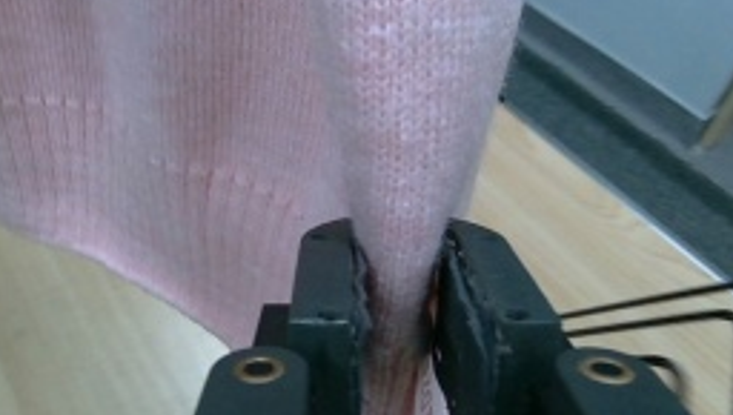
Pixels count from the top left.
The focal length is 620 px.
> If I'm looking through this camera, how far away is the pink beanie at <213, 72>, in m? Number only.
0.146
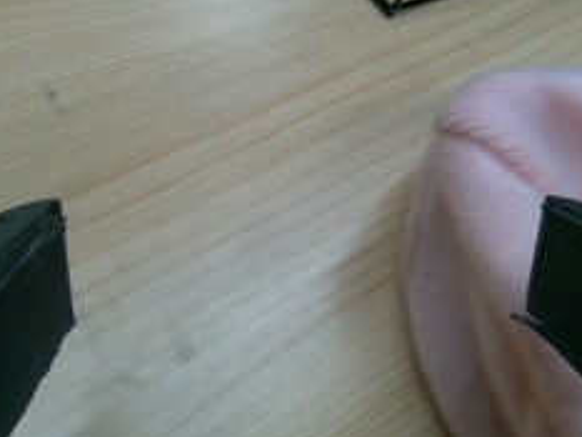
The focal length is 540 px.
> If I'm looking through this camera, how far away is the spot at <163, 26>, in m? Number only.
0.208
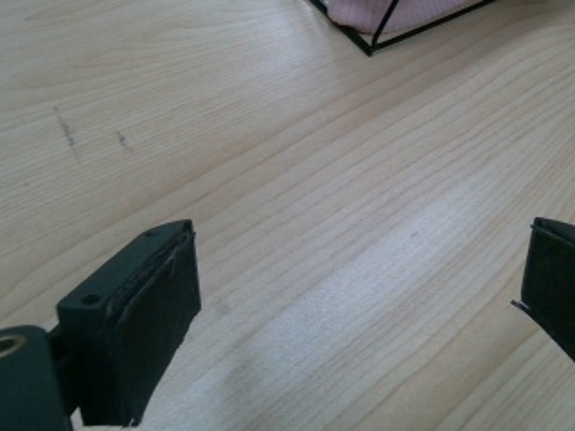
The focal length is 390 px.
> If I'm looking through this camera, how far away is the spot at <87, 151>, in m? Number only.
0.194
